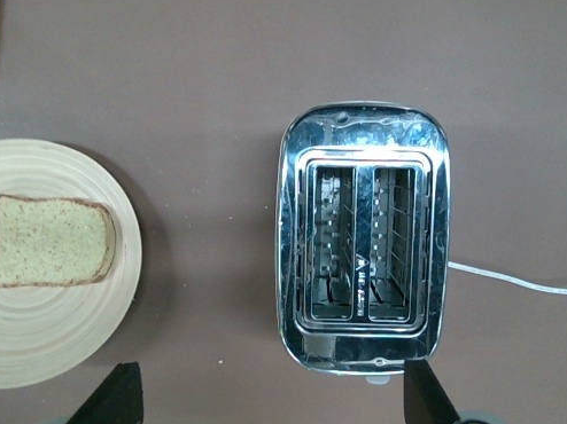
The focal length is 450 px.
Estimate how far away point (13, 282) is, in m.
0.576
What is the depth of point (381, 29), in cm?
55.1
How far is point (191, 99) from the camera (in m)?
0.567
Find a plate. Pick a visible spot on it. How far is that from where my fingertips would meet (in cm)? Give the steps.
Where the fingertips would meet: at (273, 368), depth ≈ 16.4 cm
Plate: at (20, 336), depth ≈ 57.9 cm
Forward = object depth - fingertip depth = 57.9 - 16.4 = 41.5 cm
Right of the fingertips ≈ -36.1 cm
Down from the fingertips ≈ 11.1 cm
Total distance = sqrt(forward^2 + right^2 + down^2) = sqrt(41.5^2 + (-36.1)^2 + 11.1^2) = 56.1 cm
